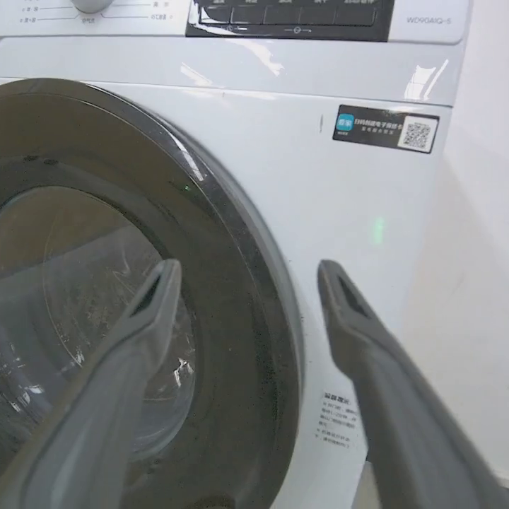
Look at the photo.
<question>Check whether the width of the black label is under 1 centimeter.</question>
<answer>No.</answer>
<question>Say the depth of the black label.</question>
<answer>23.2 centimeters, roughly.</answer>
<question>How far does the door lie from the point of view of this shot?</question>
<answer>Roughly 42.4 centimeters.</answer>
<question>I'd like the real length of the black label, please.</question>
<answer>6.5 centimeters end to end.</answer>
